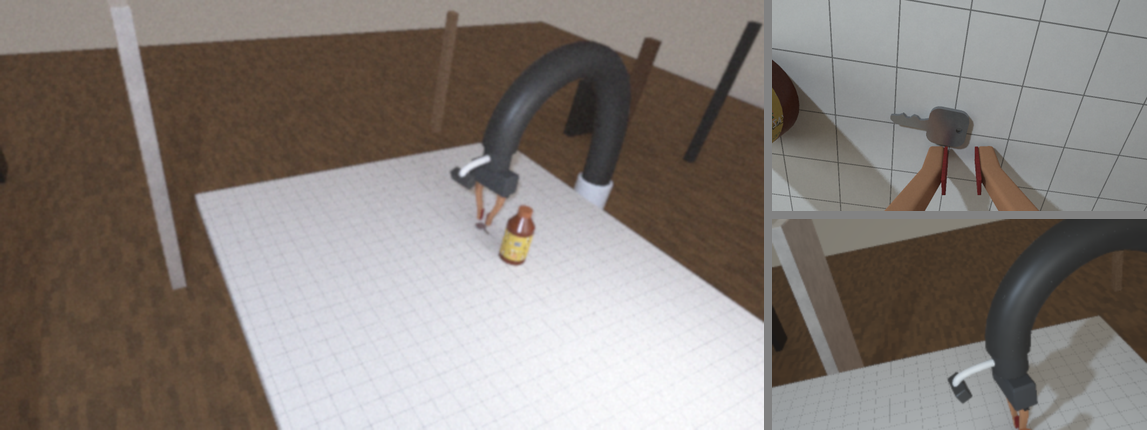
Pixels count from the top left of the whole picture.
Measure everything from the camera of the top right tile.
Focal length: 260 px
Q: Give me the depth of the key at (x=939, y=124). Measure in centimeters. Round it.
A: 15 cm.
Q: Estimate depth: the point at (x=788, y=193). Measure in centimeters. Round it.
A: The point at (x=788, y=193) sits about 18 cm away.
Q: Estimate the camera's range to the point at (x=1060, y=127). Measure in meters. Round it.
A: Depth: 0.16 m.
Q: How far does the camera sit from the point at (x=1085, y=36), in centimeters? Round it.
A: About 13 cm.
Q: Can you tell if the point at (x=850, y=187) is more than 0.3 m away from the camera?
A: no
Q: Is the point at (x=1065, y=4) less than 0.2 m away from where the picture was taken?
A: yes
